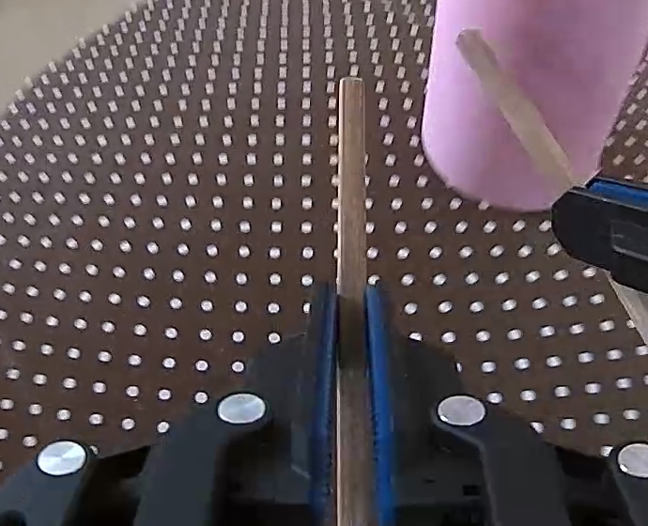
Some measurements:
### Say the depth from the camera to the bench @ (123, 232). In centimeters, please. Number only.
22.5

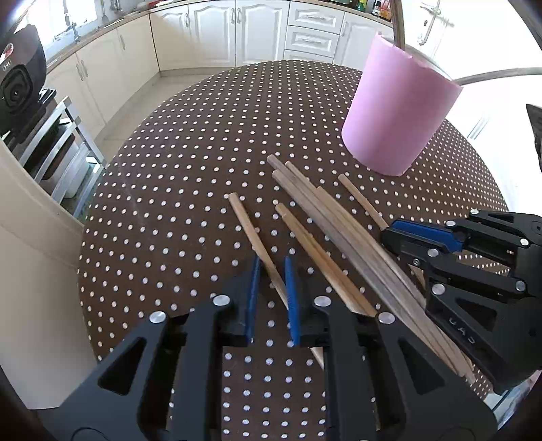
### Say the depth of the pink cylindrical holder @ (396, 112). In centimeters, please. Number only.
12.1

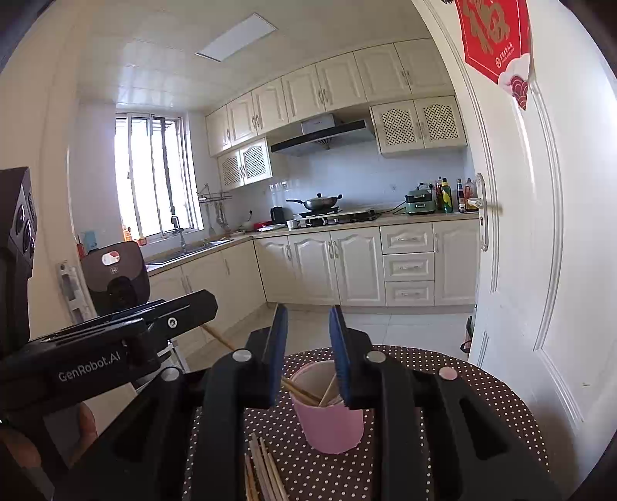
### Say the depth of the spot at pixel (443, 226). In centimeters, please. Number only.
150.9

